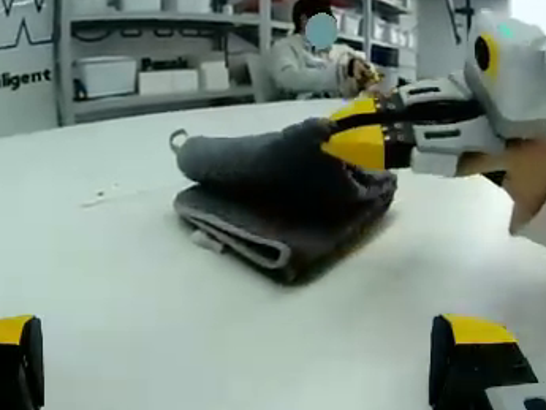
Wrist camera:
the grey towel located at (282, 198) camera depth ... 28 cm.
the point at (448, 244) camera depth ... 29 cm.
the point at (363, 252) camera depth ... 28 cm.
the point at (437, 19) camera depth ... 512 cm.
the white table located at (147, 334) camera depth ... 18 cm.
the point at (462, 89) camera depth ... 22 cm.
